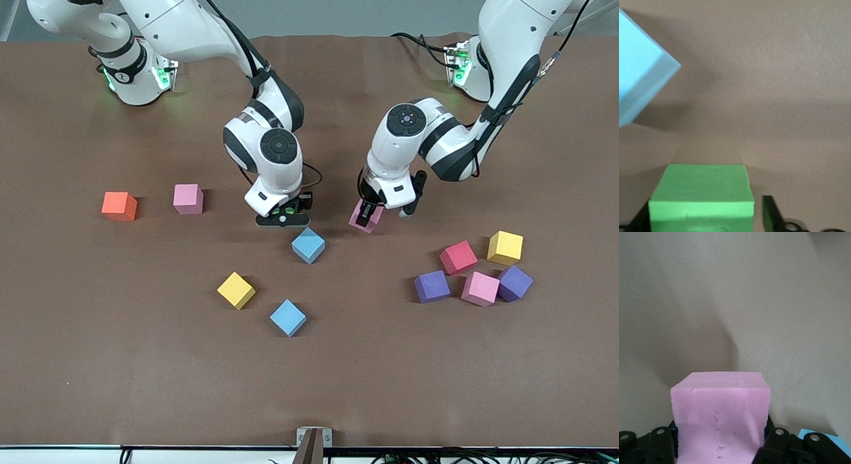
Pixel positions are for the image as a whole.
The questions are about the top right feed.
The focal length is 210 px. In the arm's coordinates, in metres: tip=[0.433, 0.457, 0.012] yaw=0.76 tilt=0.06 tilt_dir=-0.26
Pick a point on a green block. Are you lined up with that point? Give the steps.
Green block: at (702, 212)
Spot straight below the gripper: (711, 203)
Offset right in the picture ≈ -0.003 m
Offset up in the picture ≈ 0.018 m, after correcting for the viewing angle (in raw pixels, the point is below the landing spot)
Picture right, in the arm's axes = (cos(yaw), sin(yaw)) = (cos(0.76), sin(0.76)) = (0.725, 0.689)
Picture up, in the arm's axes = (-sin(yaw), cos(yaw)) = (-0.689, 0.725)
Move = offset right × picture right + offset up × picture up = -0.003 × (0.725, 0.689) + 0.018 × (-0.689, 0.725) = (-0.015, 0.011) m
Target = tip + move = (0.433, 0.457) + (-0.015, 0.011) = (0.418, 0.468) m
Length of the move = √((-0.015)² + 0.011²) = 0.019 m
Lined up (within 0.02 m)? 0.019 < 0.02, so yes
